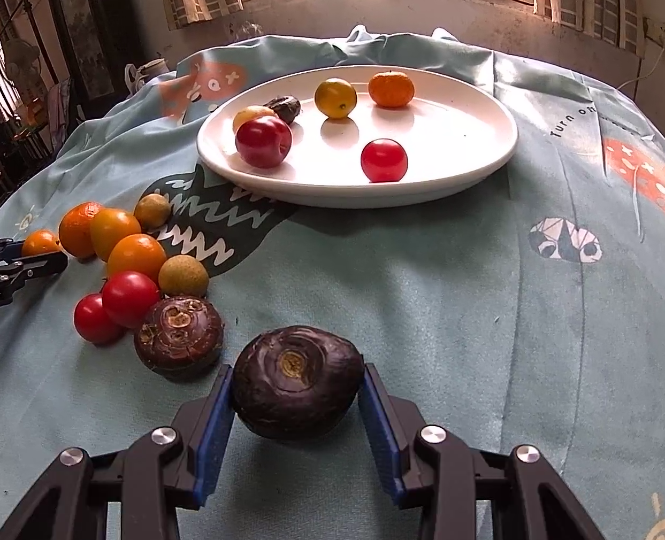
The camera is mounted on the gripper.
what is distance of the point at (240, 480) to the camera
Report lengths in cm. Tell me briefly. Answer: I'd say 10.5 cm.
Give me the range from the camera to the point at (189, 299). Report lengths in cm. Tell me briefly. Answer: The depth is 15.0 cm.
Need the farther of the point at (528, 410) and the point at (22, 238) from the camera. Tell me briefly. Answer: the point at (22, 238)
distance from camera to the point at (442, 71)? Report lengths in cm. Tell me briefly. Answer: I'd say 33.0 cm.
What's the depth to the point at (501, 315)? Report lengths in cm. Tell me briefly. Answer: 13.8 cm, roughly.
